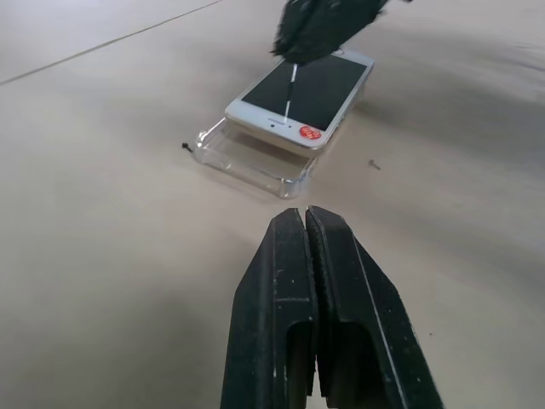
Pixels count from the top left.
- 3D dist pixel column 496, row 186 to the white smartphone near column 299, row 96: 4.6 inches.
- depth of the white smartphone near column 299, row 96: 7.4 inches.
- pixel column 326, row 246 → pixel column 479, row 170 length: 6.1 inches.
- farther one between pixel column 298, row 37 and pixel column 496, row 186: Pixel column 496, row 186.
- depth offset pixel column 364, row 194 relative to pixel column 326, row 246: 3.7 inches.
- pixel column 190, row 301 z distance from camera: 4.6 inches.
